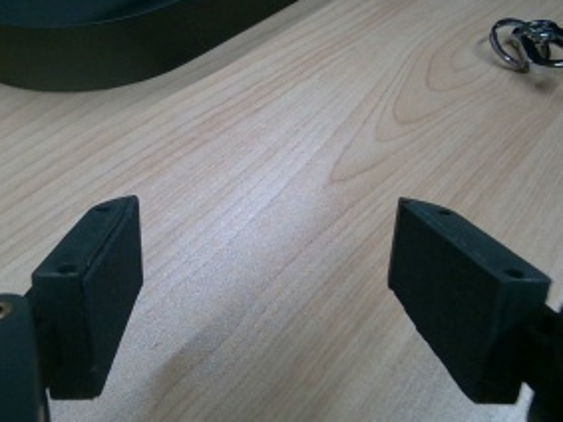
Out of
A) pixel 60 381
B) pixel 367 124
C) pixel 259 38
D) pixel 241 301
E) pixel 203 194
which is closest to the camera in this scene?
pixel 60 381

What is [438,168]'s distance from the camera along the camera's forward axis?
6.80 inches

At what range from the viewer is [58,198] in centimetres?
14.6

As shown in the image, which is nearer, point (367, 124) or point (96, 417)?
point (96, 417)

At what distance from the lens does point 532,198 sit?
168 mm

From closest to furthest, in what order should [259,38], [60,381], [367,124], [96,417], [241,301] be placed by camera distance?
[60,381] → [96,417] → [241,301] → [367,124] → [259,38]

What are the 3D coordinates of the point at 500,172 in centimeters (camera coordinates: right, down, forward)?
(8.2, -1.5, 17.4)

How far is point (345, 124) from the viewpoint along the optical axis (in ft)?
0.600

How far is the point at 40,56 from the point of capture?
0.164m

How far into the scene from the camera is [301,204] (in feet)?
0.511

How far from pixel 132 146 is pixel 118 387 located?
0.090 meters

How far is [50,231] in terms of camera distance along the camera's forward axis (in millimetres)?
137

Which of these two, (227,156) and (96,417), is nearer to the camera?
(96,417)

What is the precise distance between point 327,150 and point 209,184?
4.9 cm

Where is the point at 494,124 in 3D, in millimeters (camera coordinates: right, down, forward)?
(87, -36, 191)

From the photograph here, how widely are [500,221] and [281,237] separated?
7.7 cm

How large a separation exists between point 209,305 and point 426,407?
2.55 inches

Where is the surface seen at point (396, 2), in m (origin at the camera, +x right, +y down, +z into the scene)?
(0.063, -0.115, 0.246)

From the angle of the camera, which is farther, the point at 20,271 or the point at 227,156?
the point at 227,156

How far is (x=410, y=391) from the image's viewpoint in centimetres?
12.2

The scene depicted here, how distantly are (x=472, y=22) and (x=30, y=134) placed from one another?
22.5cm

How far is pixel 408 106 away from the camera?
0.634 feet

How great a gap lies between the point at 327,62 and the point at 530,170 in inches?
3.77
